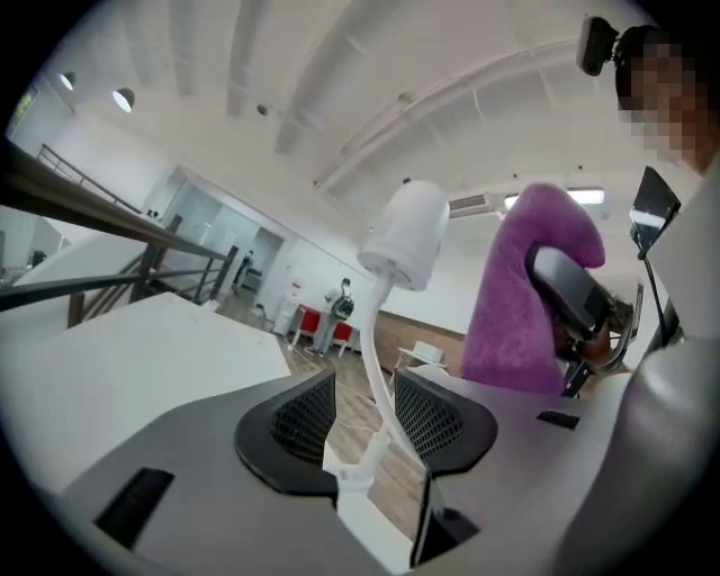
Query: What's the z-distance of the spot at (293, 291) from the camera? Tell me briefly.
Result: Approximately 3.67 metres.
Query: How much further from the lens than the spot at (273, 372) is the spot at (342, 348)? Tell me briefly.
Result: by 3.18 metres
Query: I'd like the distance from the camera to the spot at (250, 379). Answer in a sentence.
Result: I'd say 0.43 metres.
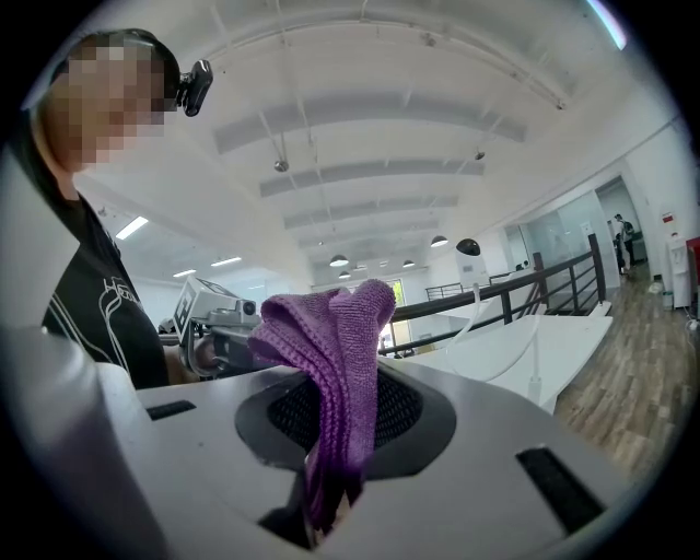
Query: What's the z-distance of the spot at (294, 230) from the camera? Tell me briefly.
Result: Approximately 5.23 metres.
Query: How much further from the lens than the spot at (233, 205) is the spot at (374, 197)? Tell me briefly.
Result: by 1.92 metres
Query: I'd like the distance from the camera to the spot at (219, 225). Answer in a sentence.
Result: I'd say 2.21 metres.
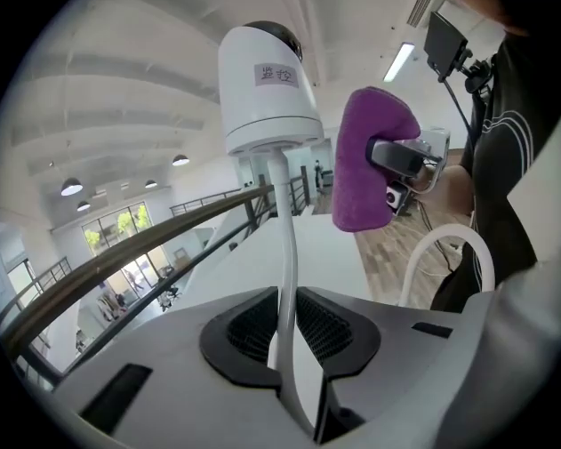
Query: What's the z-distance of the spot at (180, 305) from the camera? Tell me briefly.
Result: Approximately 0.42 metres.
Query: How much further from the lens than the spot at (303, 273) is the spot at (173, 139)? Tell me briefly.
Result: by 3.34 metres
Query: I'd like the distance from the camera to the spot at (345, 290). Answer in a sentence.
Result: I'd say 0.37 metres.
